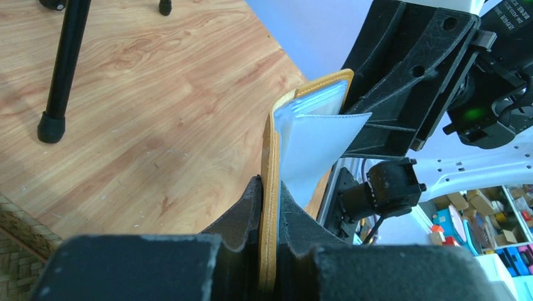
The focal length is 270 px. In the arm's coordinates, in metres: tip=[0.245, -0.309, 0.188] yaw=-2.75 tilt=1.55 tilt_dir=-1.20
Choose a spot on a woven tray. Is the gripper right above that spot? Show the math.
Woven tray: pixel (30, 242)
Going straight down, the gripper lands at: (148, 257)
Gap right in the image ≈ -0.089 m
Gap up in the image ≈ -0.012 m (measured parallel to the ground, though from here the point appears above the landing spot)
Image right, in the arm's axes = (cos(yaw), sin(yaw)) = (cos(-2.75), sin(-2.75)) = (-0.924, -0.382)
Image up, in the arm's axes = (-sin(yaw), cos(yaw)) = (0.382, -0.924)
Move = gap right × image right + gap up × image up = -0.089 × (-0.924, -0.382) + (-0.012) × (0.382, -0.924) = (0.078, 0.045) m
Target = tip + move = (0.245, -0.309) + (0.078, 0.045) = (0.323, -0.264) m
Distance to move = √(0.078² + 0.045²) = 0.090 m
Lined up (within 0.02 m)? 0.090 ≥ 0.02, so no
